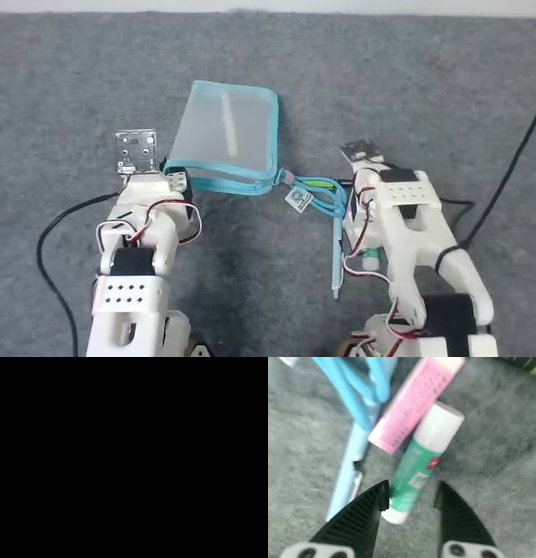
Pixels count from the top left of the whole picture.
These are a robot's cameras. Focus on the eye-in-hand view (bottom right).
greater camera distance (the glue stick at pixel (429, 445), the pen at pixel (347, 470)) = the pen
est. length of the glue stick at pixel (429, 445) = 96 mm
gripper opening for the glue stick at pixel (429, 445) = 23 mm
